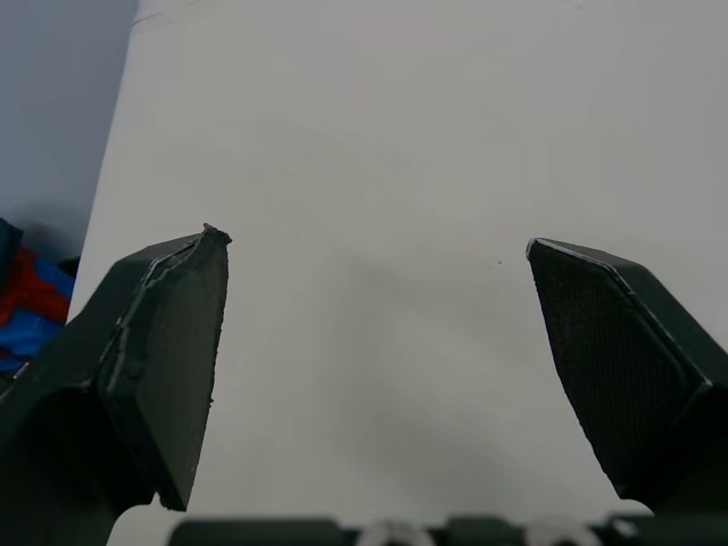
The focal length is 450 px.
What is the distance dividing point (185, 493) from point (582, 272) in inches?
2.93

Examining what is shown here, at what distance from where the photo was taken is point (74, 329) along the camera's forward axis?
2.29 inches

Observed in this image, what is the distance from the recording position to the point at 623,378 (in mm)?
68

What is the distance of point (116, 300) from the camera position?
0.06 metres

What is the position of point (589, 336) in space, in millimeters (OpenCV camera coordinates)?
(38, 11, 76)

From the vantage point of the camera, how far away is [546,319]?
0.306 ft

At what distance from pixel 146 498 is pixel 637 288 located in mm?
80

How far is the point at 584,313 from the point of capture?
78 mm

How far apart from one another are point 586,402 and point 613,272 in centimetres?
2.4

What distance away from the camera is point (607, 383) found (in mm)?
71

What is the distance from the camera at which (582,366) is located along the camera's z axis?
0.257 ft

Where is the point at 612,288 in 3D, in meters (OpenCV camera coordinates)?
(0.039, 0.003, 0.070)

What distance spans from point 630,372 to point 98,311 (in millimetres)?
77

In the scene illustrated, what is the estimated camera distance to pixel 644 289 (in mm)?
68

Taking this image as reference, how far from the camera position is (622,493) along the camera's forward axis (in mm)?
68

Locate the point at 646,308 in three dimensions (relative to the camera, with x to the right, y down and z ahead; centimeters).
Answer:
(4.1, 0.5, 6.5)

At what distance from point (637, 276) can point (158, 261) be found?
0.247ft
